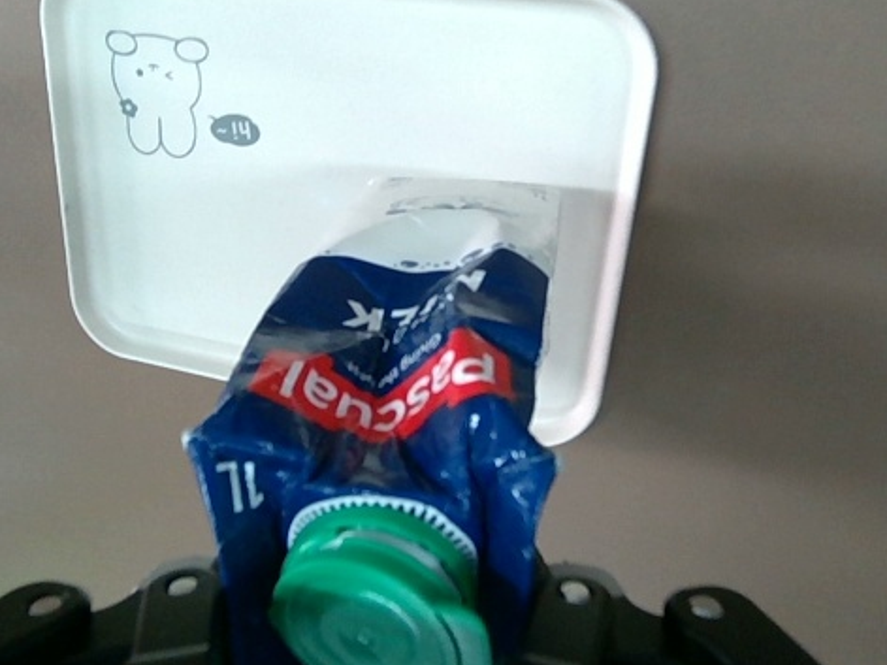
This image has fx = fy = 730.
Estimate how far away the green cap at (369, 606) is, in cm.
10.9
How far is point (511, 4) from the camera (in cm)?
31.9
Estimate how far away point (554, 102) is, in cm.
32.7
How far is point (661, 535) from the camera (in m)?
0.38
